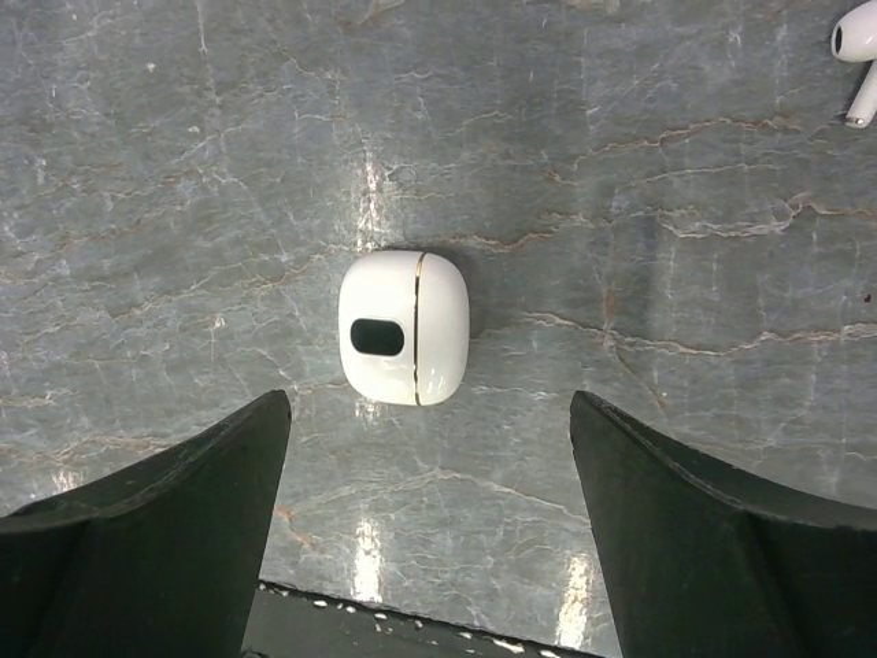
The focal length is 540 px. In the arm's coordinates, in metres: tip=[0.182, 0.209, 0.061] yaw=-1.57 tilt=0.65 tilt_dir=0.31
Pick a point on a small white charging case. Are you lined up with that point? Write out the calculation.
Small white charging case: at (403, 305)
Spot straight below the gripper: (451, 369)
Error right in the image ≈ -0.014 m
Error up in the image ≈ 0.022 m
Image right, in the arm's axes = (cos(yaw), sin(yaw)) = (cos(-1.57), sin(-1.57)) = (0.001, -1.000)
Image up, in the arm's axes = (-sin(yaw), cos(yaw)) = (1.000, 0.001)
Move = error right × image right + error up × image up = -0.014 × (0.001, -1.000) + 0.022 × (1.000, 0.001) = (0.022, 0.014) m
Goal = tip + move = (0.182, 0.209) + (0.022, 0.014) = (0.204, 0.223) m
Length of the move = √(0.022² + 0.014²) = 0.026 m
Lined up (within 0.02 m)? 0.026 ≥ 0.02, so no
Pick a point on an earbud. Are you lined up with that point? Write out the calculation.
Earbud: at (854, 37)
Spot straight below the gripper: (451, 369)
Error right in the image ≈ 0.107 m
Error up in the image ≈ 0.097 m
Image right, in the arm's axes = (cos(yaw), sin(yaw)) = (cos(-1.57), sin(-1.57)) = (0.001, -1.000)
Image up, in the arm's axes = (-sin(yaw), cos(yaw)) = (1.000, 0.001)
Move = error right × image right + error up × image up = 0.107 × (0.001, -1.000) + 0.097 × (1.000, 0.001) = (0.097, -0.107) m
Goal = tip + move = (0.182, 0.209) + (0.097, -0.107) = (0.279, 0.102) m
Length of the move = √(0.097² + (-0.107)²) = 0.144 m
Lined up (within 0.02 m)? 0.144 ≥ 0.02, so no
